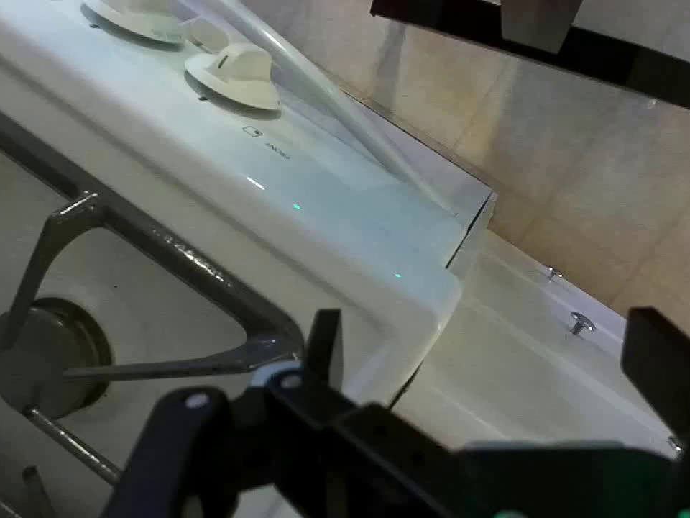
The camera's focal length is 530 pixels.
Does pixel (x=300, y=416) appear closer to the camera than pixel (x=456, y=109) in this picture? Yes
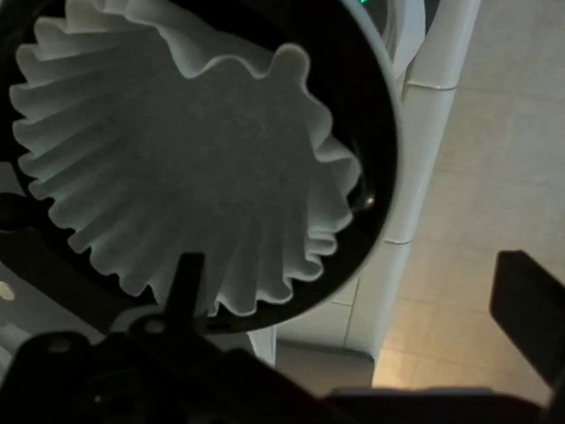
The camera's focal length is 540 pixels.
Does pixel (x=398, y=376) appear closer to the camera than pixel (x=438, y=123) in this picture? No
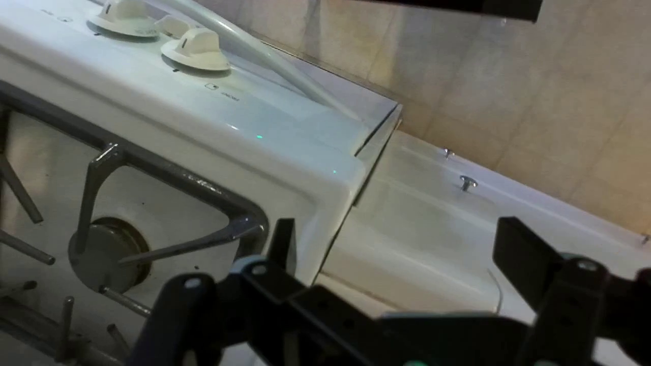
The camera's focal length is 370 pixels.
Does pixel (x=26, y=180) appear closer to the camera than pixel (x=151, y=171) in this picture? No
